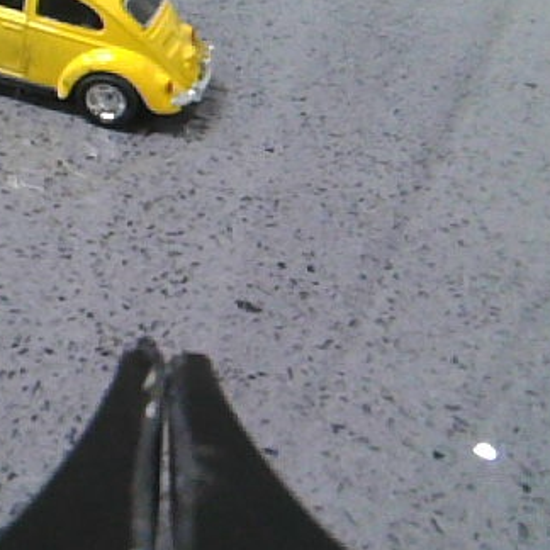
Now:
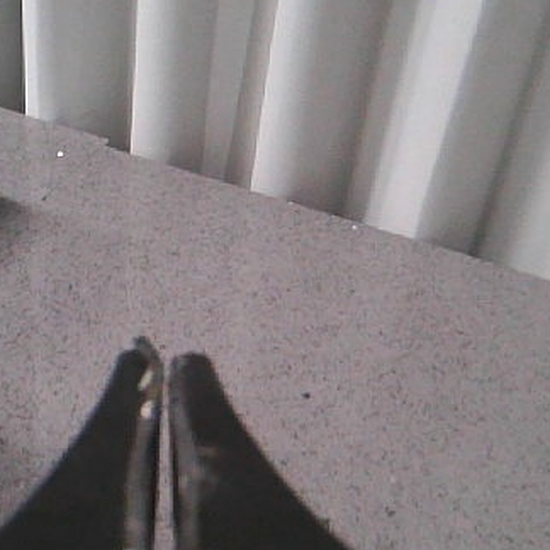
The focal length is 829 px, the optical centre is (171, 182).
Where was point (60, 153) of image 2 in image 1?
out of view
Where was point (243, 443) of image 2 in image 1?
on the gripper
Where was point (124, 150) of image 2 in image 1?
out of view
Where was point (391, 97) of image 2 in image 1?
out of view
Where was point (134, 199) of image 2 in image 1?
out of view
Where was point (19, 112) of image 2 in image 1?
out of view
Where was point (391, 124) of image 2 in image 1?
out of view
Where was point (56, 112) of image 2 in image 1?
out of view
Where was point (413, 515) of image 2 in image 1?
out of view
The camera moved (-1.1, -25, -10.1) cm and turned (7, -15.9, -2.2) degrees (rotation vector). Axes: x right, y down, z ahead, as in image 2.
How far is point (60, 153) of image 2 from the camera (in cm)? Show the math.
Match in image 1: out of view, so can't triangulate
Estimated depth ≈ 77.1 cm
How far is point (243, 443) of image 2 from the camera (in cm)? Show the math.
Match in image 1: it moves with the camera, so can't triangulate
Estimated depth ≈ 8.6 cm
